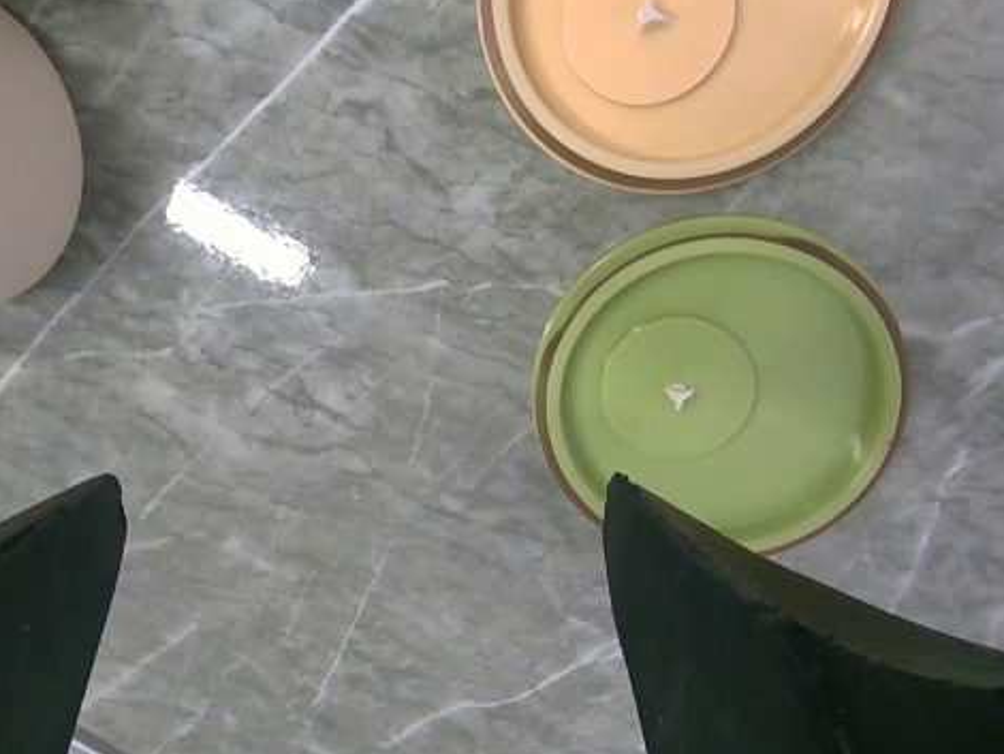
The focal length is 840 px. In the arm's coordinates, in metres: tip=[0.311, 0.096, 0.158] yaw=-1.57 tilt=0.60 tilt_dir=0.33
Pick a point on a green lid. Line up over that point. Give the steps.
Green lid: pixel (725, 368)
Spot straight below the gripper: (470, 319)
Offset right in the image ≈ 0.082 m
Offset up in the image ≈ -0.010 m
Image right, in the arm's axes = (cos(yaw), sin(yaw)) = (cos(-1.57), sin(-1.57)) = (0.001, -1.000)
Image up, in the arm's axes = (-sin(yaw), cos(yaw)) = (1.000, 0.001)
Move = offset right × image right + offset up × image up = 0.082 × (0.001, -1.000) + (-0.010) × (1.000, 0.001) = (-0.010, -0.082) m
Target = tip + move = (0.311, 0.096) + (-0.010, -0.082) = (0.301, 0.014) m
Distance to move = √((-0.010)² + (-0.082)²) = 0.083 m
Lined up already (within 0.02 m)? 0.083 ≥ 0.02, so no
